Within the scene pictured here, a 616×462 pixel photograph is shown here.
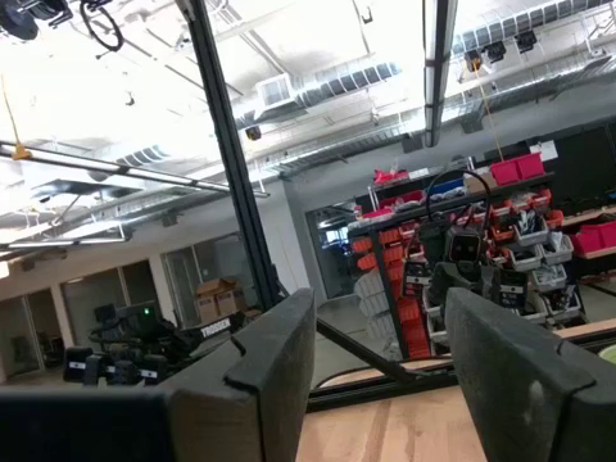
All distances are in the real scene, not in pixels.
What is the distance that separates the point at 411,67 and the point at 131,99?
88.45 inches

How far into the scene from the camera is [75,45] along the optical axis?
2.66 meters

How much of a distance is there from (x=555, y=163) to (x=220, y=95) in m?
3.93

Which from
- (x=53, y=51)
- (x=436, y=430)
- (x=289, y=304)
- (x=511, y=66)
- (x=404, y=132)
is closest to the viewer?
(x=289, y=304)

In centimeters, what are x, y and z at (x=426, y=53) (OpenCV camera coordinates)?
(87.2, -130.1, 298.4)

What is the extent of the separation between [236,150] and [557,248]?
1.98 m

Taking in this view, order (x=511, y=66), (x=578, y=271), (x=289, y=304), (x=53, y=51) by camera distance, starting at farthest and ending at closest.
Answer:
1. (x=511, y=66)
2. (x=53, y=51)
3. (x=578, y=271)
4. (x=289, y=304)

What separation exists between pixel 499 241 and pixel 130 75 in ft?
9.04

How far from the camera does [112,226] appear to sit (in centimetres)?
506.7

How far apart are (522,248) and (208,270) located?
12.132ft

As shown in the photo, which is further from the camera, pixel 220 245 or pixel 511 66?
pixel 220 245

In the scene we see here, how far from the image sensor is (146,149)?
151.66 inches

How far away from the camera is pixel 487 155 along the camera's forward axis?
4629 millimetres

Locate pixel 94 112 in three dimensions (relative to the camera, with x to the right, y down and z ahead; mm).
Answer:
(-1651, -922, 3357)

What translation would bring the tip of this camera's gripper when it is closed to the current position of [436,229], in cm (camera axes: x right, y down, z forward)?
(20.4, -2.2, 59.4)

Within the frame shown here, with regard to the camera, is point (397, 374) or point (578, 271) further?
point (578, 271)

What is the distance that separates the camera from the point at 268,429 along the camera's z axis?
0.211 ft

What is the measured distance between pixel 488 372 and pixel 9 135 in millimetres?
4035

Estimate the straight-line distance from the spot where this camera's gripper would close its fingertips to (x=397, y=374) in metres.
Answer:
0.71

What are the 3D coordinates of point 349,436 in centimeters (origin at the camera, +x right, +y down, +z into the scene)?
(6.7, 32.6, 65.1)

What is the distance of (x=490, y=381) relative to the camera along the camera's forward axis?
7.9 cm

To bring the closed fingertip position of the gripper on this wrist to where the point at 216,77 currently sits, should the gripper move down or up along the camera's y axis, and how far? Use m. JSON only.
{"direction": "up", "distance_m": 0.320}

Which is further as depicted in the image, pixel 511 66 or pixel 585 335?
pixel 511 66

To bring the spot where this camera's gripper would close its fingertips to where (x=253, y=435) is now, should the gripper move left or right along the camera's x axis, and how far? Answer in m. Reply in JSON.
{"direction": "left", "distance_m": 0.027}

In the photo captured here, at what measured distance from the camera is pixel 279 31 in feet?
10.02

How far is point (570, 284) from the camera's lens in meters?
2.13

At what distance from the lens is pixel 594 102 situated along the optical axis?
13.601ft
